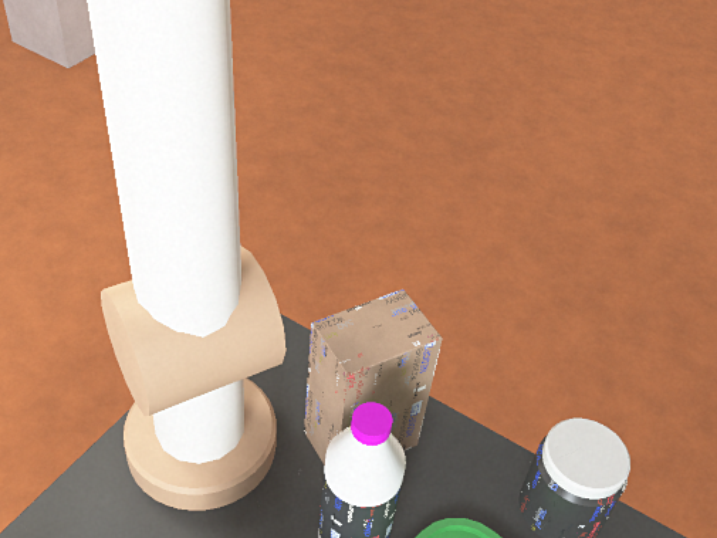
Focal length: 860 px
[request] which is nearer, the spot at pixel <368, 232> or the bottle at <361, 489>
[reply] the bottle at <361, 489>
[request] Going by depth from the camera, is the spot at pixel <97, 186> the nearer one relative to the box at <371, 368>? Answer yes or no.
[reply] no
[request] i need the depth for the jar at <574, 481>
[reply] 70.7 cm
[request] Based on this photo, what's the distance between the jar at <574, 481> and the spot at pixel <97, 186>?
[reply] 156.8 cm
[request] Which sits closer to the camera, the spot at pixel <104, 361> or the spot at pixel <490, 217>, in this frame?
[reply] the spot at pixel <104, 361>
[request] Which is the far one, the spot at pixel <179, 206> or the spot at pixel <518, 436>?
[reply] the spot at pixel <518, 436>
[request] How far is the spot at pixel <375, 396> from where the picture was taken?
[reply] 72.8 cm
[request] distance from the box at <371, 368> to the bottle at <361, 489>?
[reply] 9.7 cm
